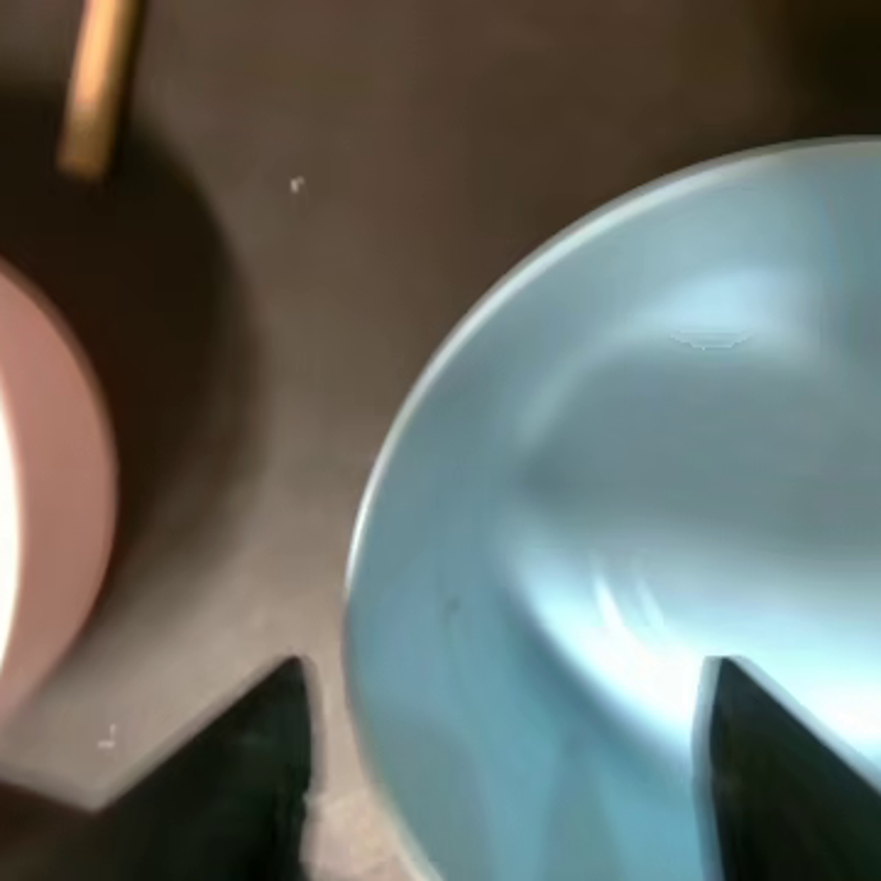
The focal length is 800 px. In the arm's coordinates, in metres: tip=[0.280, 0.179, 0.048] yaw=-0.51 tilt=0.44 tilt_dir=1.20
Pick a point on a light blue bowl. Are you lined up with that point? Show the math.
Light blue bowl: at (845, 429)
Going straight down, the gripper lands at: (517, 629)
Error right in the image ≈ 0.058 m
Error up in the image ≈ 0.037 m
Image right, in the arm's axes = (cos(yaw), sin(yaw)) = (cos(-0.51), sin(-0.51)) = (0.873, -0.488)
Image up, in the arm's axes = (-sin(yaw), cos(yaw)) = (0.488, 0.873)
Move = error right × image right + error up × image up = 0.058 × (0.873, -0.488) + 0.037 × (0.488, 0.873) = (0.069, 0.004) m
New position = tip + move = (0.280, 0.179) + (0.069, 0.004) = (0.349, 0.183) m
Distance to move = √(0.069² + 0.004²) = 0.069 m
Lined up (within 0.02 m)? 0.069 ≥ 0.02, so no
